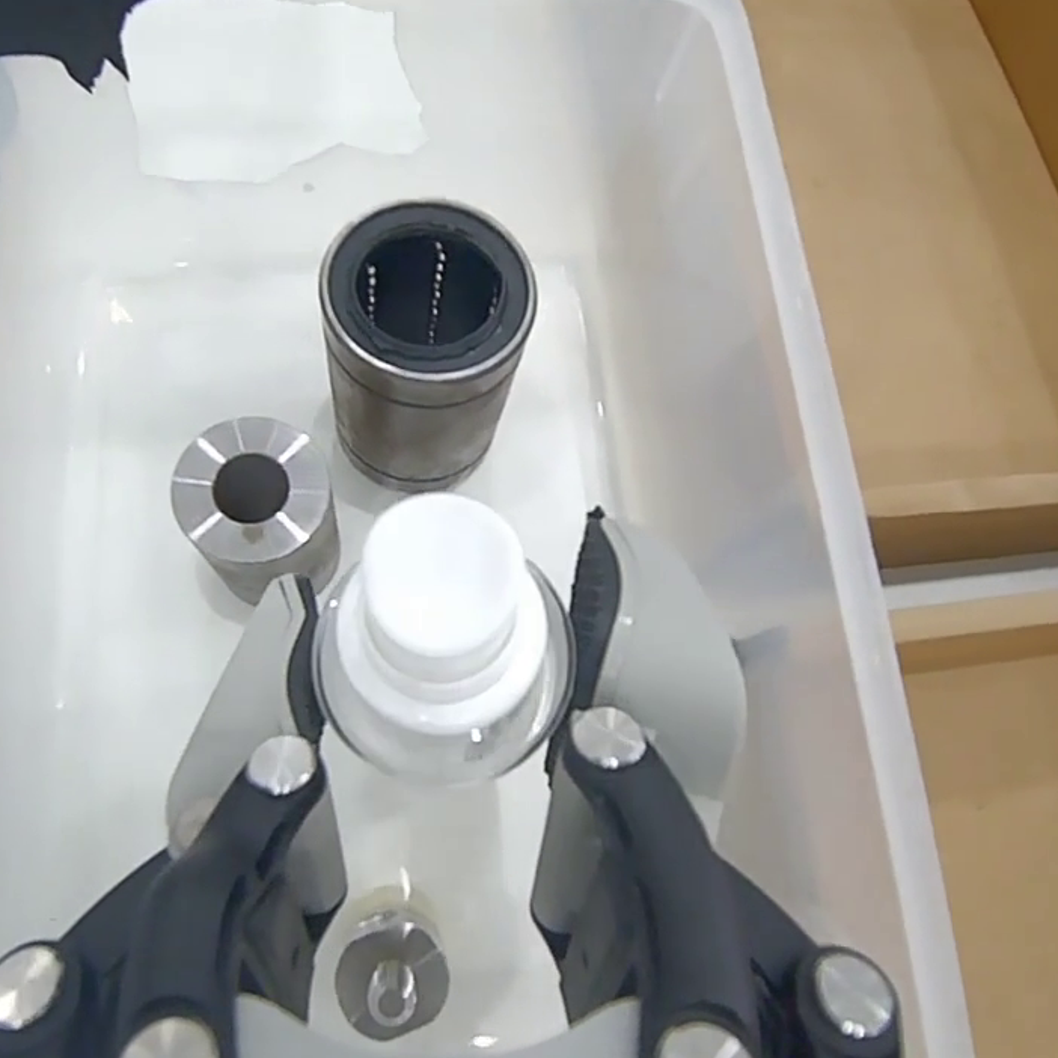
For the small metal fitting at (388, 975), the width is 2.4 centimeters.
